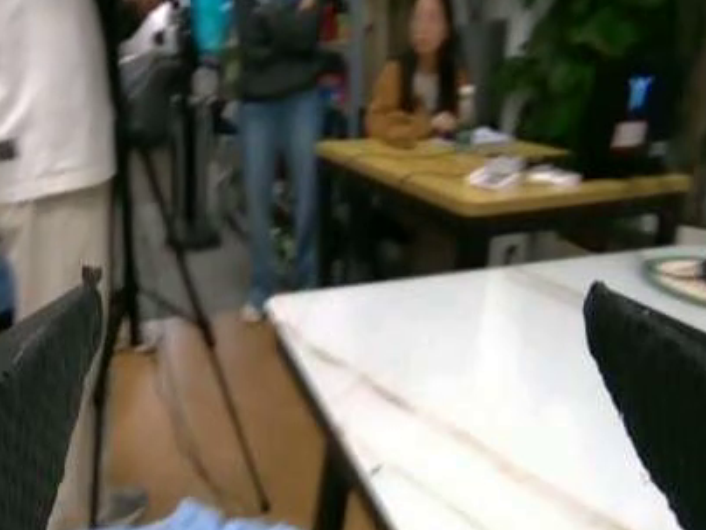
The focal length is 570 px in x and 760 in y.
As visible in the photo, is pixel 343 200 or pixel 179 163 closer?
pixel 343 200

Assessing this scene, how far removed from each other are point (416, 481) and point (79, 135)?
0.874 meters

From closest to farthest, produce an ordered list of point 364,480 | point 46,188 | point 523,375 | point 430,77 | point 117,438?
point 364,480 → point 523,375 → point 46,188 → point 117,438 → point 430,77

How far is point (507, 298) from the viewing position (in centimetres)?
81.4

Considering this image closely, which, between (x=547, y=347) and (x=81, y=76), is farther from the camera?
(x=81, y=76)

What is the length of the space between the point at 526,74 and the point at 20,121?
8.222 ft

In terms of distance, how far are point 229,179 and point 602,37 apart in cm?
256.9

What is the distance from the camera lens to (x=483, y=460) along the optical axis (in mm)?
492

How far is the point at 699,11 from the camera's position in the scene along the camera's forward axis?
8.011 feet

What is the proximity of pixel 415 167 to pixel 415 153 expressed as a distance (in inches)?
9.33

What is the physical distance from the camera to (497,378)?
0.615 m

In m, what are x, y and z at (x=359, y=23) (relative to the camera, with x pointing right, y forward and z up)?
(0.025, 3.014, 0.942)

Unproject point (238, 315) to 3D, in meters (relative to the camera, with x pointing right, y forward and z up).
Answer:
(-0.601, 2.926, -0.199)

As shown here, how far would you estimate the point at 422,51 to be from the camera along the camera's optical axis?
93.29 inches

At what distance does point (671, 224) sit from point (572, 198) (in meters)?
0.414

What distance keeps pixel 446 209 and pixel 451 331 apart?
0.819 metres

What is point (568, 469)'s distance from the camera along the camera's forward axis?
486 millimetres

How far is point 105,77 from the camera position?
1102 mm

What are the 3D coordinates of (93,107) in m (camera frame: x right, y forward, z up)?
(-0.505, 1.059, 0.231)

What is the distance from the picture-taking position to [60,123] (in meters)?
1.014

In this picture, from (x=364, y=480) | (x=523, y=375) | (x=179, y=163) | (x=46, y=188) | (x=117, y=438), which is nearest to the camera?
(x=364, y=480)

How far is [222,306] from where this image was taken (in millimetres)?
3039

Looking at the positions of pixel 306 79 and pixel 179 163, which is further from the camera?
pixel 179 163
